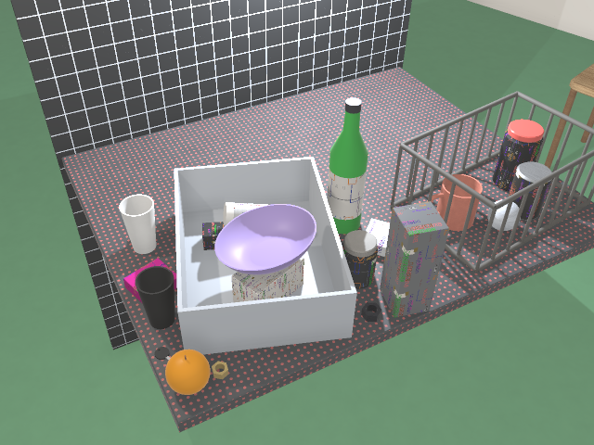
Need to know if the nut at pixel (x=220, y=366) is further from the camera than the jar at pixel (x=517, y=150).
No.
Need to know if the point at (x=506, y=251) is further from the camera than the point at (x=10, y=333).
No.
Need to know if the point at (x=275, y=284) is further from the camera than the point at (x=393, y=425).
No.
